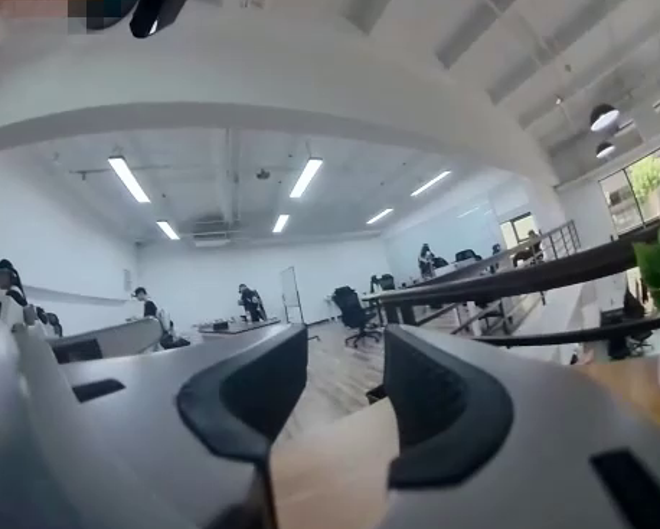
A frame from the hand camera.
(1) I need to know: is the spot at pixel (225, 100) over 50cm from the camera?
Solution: Yes
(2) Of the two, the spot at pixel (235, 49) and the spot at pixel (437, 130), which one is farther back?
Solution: spot at pixel (437, 130)
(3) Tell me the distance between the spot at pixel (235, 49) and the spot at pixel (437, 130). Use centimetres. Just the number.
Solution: 182.9
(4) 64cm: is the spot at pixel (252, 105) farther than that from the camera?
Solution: Yes
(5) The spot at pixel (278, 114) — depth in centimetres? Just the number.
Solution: 108.2
